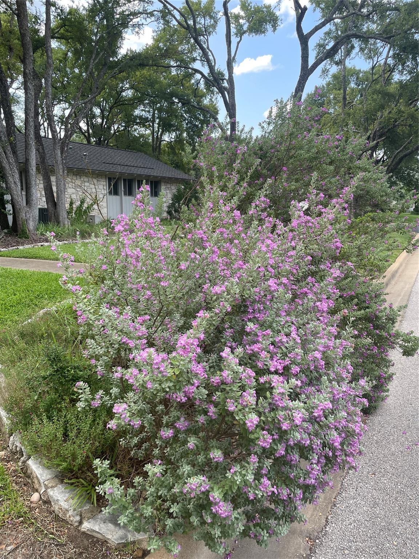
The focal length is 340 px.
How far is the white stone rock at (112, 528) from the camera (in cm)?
183.2
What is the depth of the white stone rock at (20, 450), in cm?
243.9
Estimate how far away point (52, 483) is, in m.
2.09
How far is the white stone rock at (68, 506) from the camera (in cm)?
194.6
